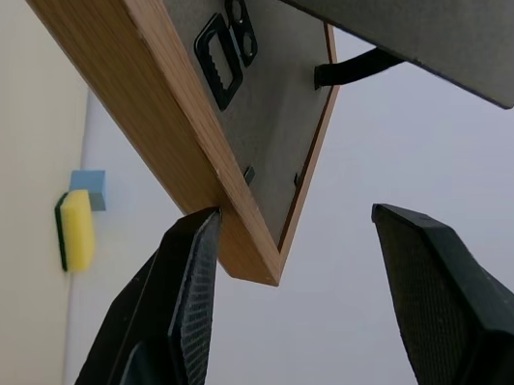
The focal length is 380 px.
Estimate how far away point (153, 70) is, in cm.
7.6
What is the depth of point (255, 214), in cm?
11.6
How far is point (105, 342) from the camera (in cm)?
6.1
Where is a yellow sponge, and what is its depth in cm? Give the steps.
Location: (74, 216)
Opposite edges: (70, 192), (80, 270)
Size in pixels = sqrt((80 - 70)^2 + (270 - 192)^2) = 79 px
Real size: about 10.4 cm
Distance = focal length * real size / size in pixels = 380 * 10.4 / 79 = 50.0 cm
